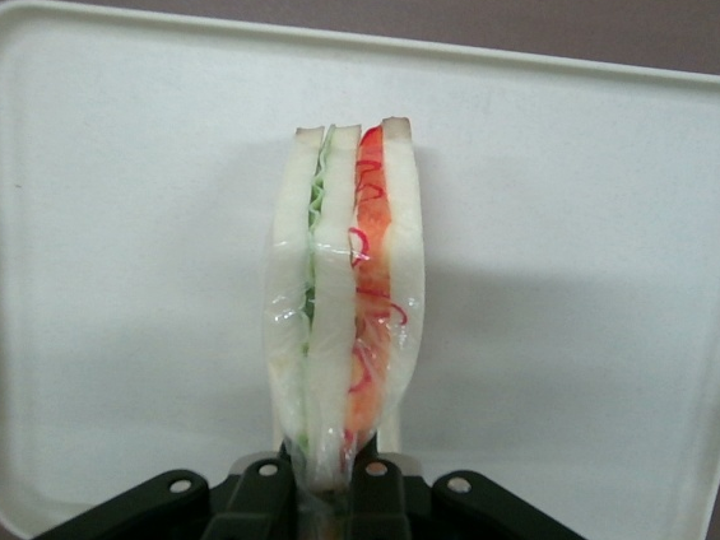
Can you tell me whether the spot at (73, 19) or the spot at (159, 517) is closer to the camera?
The closer one is the spot at (159, 517).
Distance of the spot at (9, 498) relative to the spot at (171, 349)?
Close to 0.121 m.
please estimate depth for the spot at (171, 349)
The camera is 0.252 m from the spot at (171, 349).
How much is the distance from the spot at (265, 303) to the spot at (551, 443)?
Around 0.186 m.
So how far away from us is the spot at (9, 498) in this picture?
I'd say 0.264 m.
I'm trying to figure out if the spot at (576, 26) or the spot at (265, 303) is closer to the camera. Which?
Pretty sure it's the spot at (265, 303).
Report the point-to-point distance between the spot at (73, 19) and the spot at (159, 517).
0.221 m
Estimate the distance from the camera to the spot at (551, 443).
Maybe 0.257 m.
